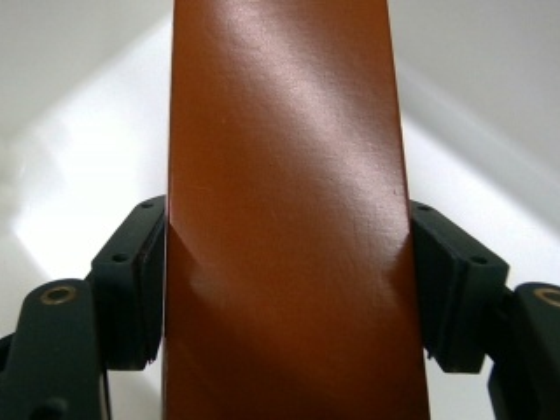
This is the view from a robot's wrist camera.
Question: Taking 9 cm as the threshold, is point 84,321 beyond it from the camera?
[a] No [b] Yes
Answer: a

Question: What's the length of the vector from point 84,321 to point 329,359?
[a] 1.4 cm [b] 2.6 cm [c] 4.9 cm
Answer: c

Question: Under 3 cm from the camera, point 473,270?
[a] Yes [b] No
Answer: b

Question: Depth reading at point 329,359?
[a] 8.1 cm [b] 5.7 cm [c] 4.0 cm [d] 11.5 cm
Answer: a

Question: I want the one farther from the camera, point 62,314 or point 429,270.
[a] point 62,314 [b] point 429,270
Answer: b

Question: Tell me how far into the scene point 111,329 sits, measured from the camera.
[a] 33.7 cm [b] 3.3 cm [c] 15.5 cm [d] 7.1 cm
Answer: d

